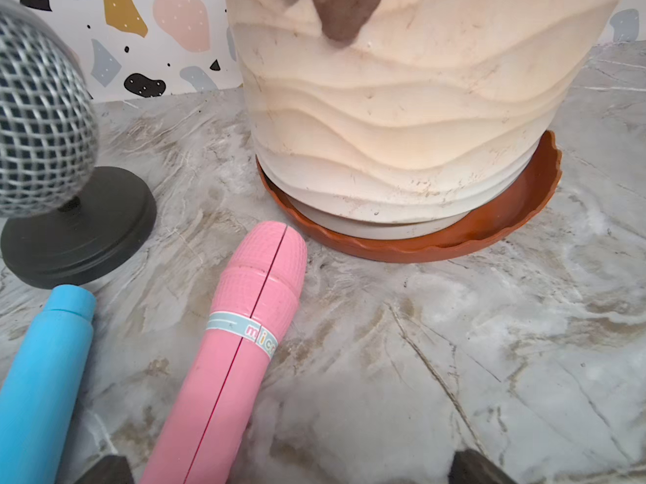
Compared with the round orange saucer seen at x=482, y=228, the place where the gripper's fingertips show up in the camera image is lower.
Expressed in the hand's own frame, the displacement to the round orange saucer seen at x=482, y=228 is 12.3 centimetres to the right, 2.1 centimetres up and 14.2 centimetres forward.
